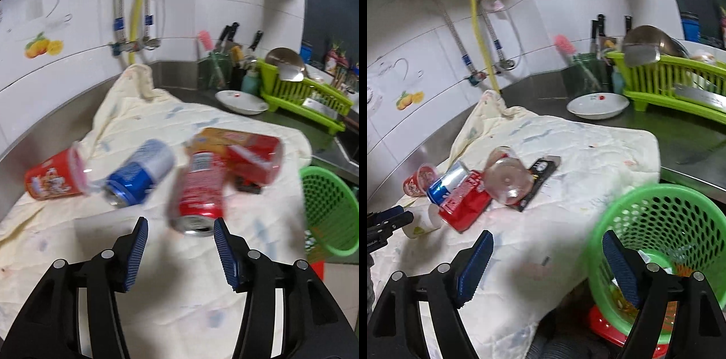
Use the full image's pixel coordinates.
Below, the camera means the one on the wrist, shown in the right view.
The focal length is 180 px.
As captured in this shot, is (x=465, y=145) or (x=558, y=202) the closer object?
(x=558, y=202)

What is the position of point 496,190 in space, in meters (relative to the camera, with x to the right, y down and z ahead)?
(-0.070, 0.015, 0.240)

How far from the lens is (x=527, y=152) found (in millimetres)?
415

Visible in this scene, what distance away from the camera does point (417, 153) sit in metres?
0.457

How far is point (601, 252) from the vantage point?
251mm

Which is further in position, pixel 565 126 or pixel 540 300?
pixel 565 126

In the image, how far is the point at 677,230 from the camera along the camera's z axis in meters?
0.307

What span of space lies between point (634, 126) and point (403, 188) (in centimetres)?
66.1

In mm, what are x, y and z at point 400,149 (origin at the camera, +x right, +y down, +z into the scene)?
(-471, -104, 424)

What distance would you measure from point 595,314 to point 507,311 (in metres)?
0.306

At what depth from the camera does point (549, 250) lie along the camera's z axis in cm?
22.6

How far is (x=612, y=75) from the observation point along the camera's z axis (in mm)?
510

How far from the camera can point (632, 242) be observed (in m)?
0.379

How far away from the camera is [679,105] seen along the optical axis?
0.327 m

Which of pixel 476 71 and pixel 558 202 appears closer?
pixel 558 202

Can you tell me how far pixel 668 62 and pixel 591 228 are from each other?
0.414 m

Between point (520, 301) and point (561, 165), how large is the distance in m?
0.249
